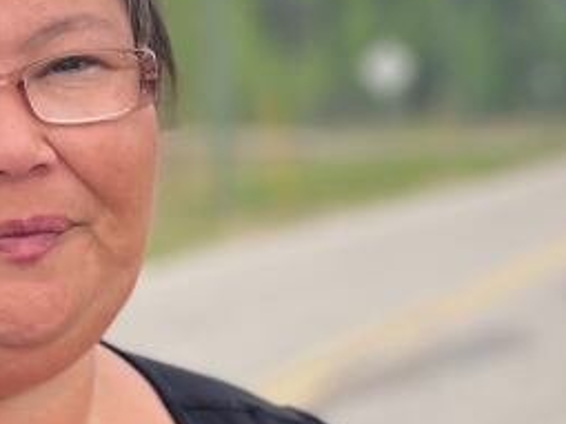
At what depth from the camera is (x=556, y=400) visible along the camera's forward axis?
39.5ft

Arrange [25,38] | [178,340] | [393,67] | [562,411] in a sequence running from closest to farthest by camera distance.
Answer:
[25,38] < [562,411] < [178,340] < [393,67]

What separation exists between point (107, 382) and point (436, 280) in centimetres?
1720

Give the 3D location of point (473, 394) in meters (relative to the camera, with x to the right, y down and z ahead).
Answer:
(1.15, 1.10, 12.22)

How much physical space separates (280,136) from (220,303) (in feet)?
158

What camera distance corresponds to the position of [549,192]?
3634 centimetres

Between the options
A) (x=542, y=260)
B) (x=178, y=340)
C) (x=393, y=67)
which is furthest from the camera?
(x=393, y=67)

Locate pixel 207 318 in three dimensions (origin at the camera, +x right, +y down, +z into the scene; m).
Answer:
(-0.58, 0.82, 15.68)

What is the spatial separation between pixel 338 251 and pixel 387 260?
115cm

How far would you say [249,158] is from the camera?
161 feet

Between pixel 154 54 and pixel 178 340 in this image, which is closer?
pixel 154 54

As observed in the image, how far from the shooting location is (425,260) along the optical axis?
21365mm

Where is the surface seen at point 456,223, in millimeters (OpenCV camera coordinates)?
(2358, 151, 27550)

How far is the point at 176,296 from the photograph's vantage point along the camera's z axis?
17.4m

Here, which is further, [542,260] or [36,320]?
[542,260]

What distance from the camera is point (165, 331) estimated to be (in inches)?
585

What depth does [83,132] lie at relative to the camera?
5.62ft

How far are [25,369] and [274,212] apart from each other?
2756 centimetres

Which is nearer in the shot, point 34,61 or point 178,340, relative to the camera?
point 34,61

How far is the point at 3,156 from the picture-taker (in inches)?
65.4

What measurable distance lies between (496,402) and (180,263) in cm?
933

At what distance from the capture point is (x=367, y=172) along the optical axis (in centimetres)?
4241

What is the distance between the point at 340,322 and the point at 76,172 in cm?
1365
